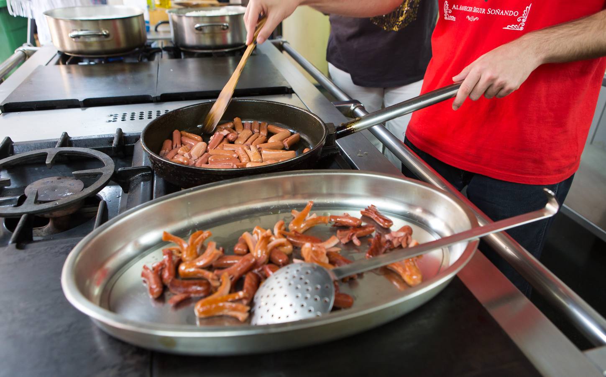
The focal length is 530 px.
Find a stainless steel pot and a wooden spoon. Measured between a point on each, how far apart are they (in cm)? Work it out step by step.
Stainless steel pot: pixel (96, 29), depth ~ 163.8 cm
Wooden spoon: pixel (228, 88), depth ~ 117.5 cm
Difference across the image ~ 54.5 cm
Depth difference = 163.8 - 117.5 = 46.3 cm
Distance = sqrt(difference across the image**2 + depth difference**2) = sqrt(54.5**2 + 46.3**2) = 71.5 cm
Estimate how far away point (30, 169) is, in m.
1.09
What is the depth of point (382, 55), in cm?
201.8
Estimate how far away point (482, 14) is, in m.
1.16
